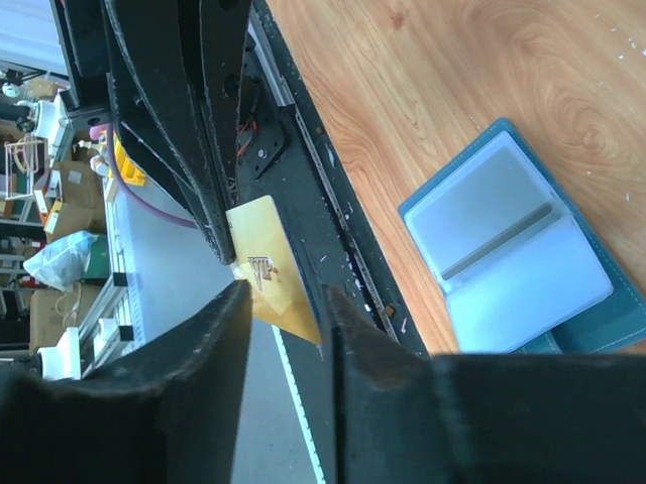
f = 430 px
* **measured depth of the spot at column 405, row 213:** 34.5 cm
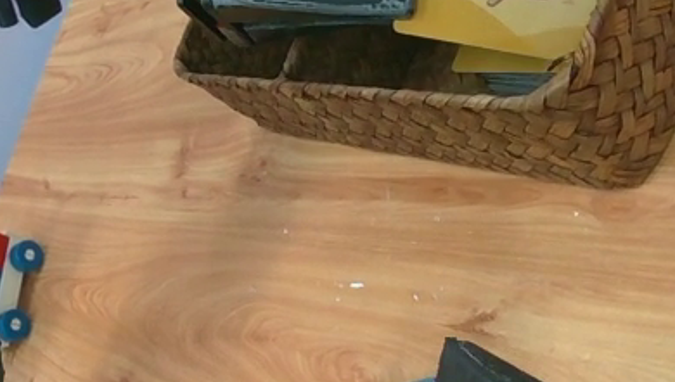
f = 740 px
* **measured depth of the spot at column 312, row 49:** 37.6 cm
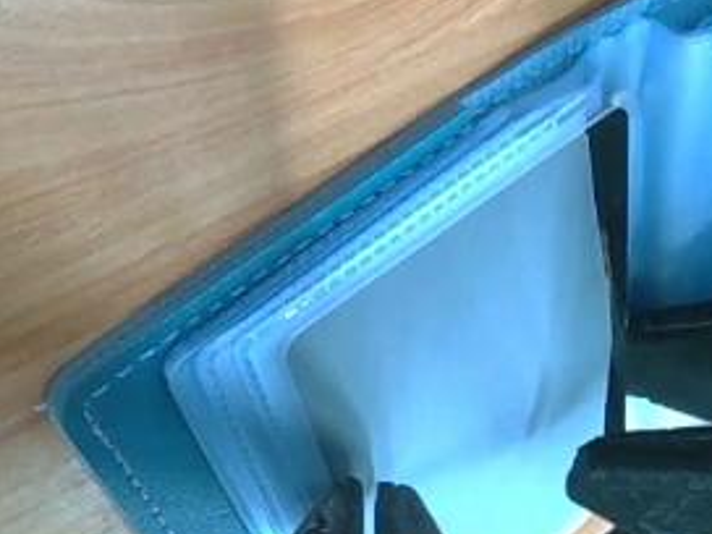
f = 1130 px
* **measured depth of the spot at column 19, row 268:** 10.8 cm
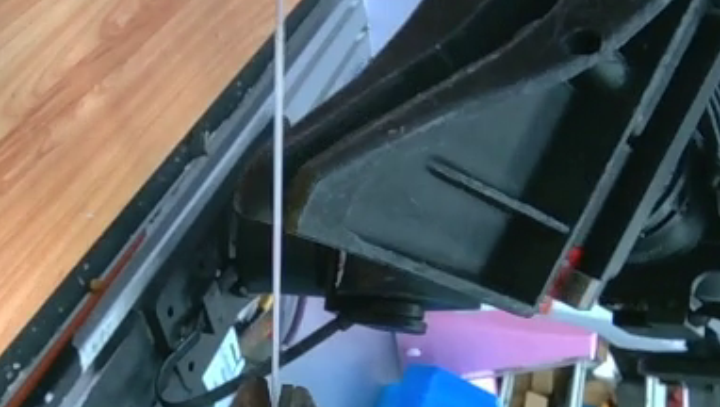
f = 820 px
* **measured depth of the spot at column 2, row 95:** 31.3 cm
